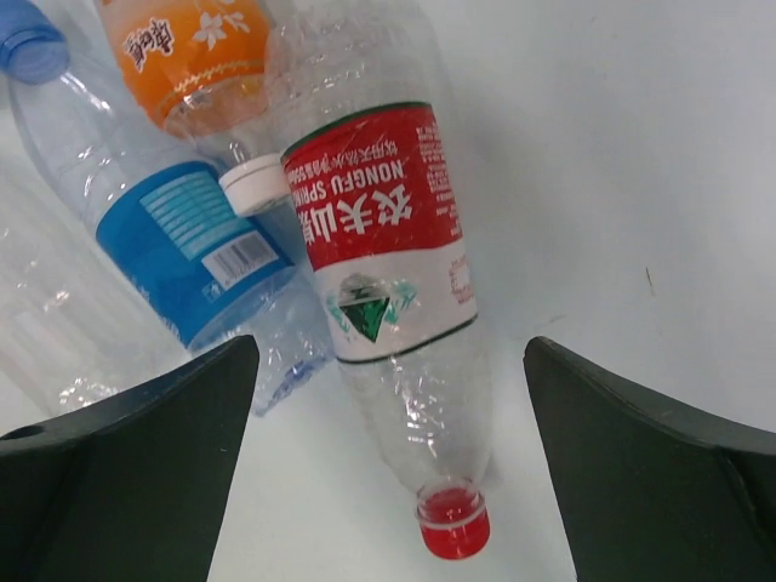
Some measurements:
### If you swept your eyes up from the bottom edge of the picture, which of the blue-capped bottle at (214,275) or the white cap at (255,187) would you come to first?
The blue-capped bottle.

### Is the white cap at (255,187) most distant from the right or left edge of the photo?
Right.

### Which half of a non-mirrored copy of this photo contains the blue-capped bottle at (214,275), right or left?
Left.

